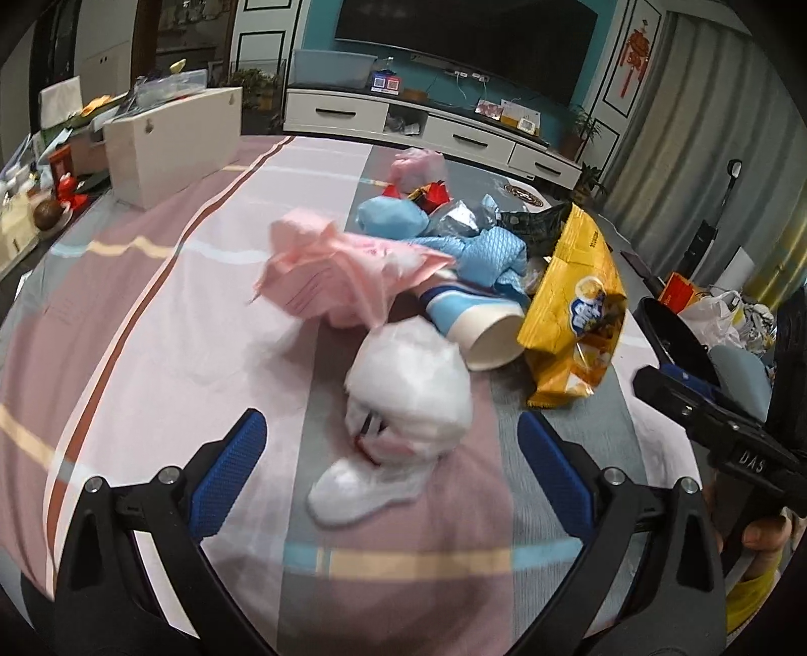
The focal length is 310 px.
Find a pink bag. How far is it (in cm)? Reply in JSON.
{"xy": [343, 272], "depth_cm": 10.6}
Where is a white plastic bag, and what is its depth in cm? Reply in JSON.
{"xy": [409, 389], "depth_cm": 11.7}
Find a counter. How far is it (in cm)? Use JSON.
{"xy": [152, 312], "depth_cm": 17.8}
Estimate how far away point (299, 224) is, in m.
0.097
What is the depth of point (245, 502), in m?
0.122
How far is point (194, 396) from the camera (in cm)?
15.1
